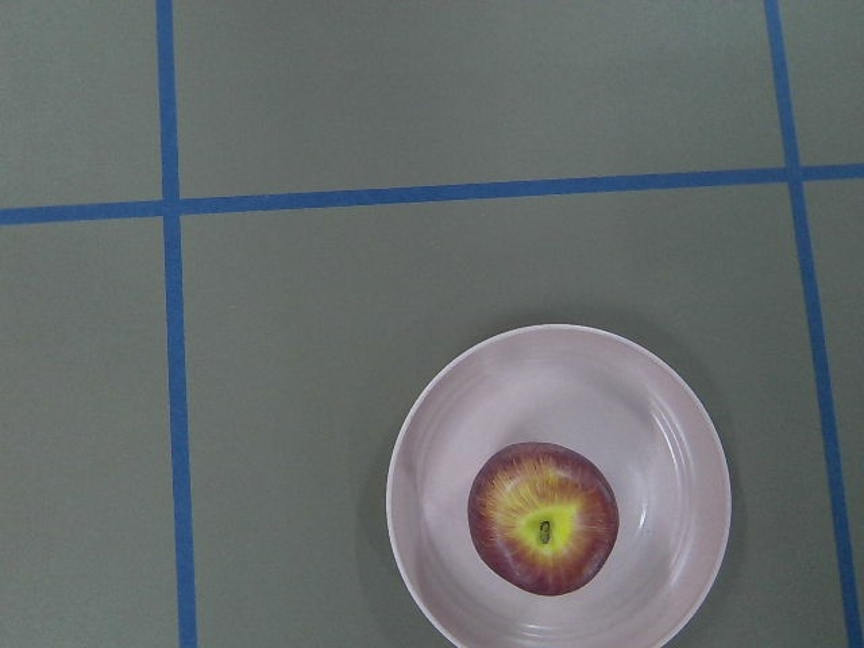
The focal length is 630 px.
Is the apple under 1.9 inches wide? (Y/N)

N

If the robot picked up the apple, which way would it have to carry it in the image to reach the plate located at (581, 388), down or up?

up

